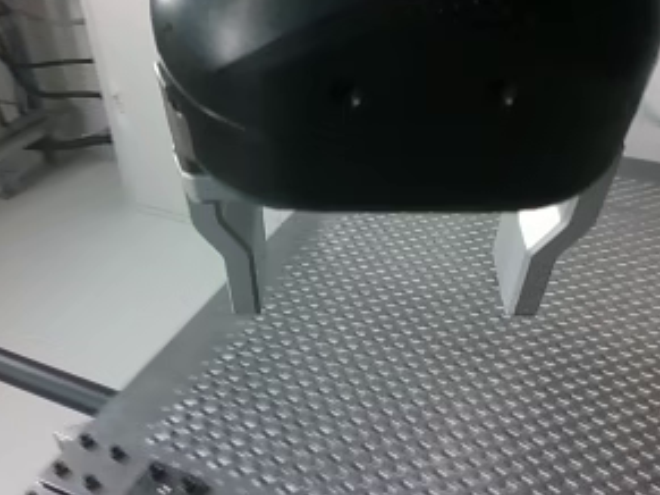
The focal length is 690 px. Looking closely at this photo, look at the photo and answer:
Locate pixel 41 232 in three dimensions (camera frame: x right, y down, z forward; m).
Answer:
(-0.860, -0.044, 2.071)

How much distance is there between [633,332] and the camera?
0.648 metres

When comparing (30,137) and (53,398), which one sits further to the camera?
(30,137)

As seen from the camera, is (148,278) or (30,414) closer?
(30,414)

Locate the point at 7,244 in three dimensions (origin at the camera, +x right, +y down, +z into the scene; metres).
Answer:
(-0.944, -0.010, 2.034)

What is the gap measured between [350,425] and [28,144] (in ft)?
6.533

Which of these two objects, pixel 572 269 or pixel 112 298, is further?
pixel 112 298

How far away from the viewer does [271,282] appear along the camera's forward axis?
0.724 m

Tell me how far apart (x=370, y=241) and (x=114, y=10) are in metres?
1.283

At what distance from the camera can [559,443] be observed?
54.4cm

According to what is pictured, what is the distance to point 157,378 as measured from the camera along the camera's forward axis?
614 mm

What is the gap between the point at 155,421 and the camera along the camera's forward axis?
573 mm

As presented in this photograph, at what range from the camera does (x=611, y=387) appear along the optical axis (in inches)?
23.35

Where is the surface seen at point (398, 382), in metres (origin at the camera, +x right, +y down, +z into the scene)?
(0.060, 0.119, 0.603)

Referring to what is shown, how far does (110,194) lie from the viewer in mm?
2249

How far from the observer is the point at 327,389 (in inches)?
23.54

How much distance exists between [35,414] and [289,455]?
3.859 feet

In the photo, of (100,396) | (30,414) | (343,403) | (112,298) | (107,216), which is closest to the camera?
(343,403)

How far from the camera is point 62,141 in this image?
7.618 ft

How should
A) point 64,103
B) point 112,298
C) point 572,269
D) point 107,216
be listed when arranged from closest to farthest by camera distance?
point 572,269 → point 112,298 → point 107,216 → point 64,103

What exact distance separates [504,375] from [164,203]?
1.631 m

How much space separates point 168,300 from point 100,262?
0.285m

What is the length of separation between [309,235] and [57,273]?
52.29 inches
